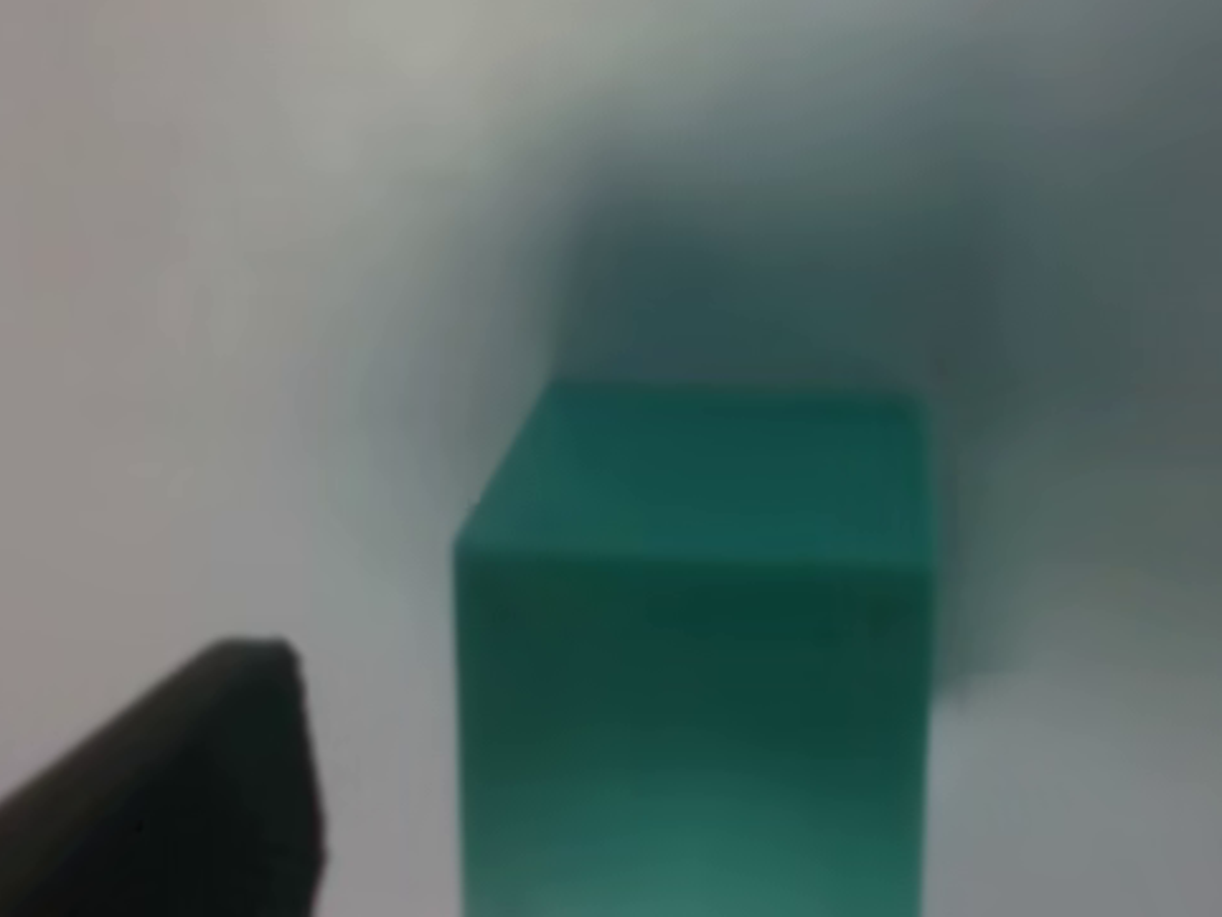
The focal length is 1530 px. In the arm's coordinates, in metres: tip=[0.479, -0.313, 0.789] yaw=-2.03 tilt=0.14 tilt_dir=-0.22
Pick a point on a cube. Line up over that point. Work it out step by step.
Cube: at (697, 651)
Going straight down, the gripper lands at: (848, 640)
Offset right in the image ≈ -0.013 m
Offset up in the image ≈ -0.001 m
Image right, in the arm's axes = (cos(yaw), sin(yaw)) = (cos(-2.03), sin(-2.03)) = (-0.443, -0.896)
Image up, in the arm's axes = (-sin(yaw), cos(yaw)) = (0.896, -0.443)
Move = offset right × image right + offset up × image up = -0.013 × (-0.443, -0.896) + (-0.001) × (0.896, -0.443) = (0.005, 0.012) m
Goal = tip + move = (0.479, -0.313) + (0.005, 0.012) = (0.484, -0.301) m
Length of the move = √(0.005² + 0.012²) = 0.013 m
Already lined up (within 0.02 m)? 0.013 < 0.02, so yes
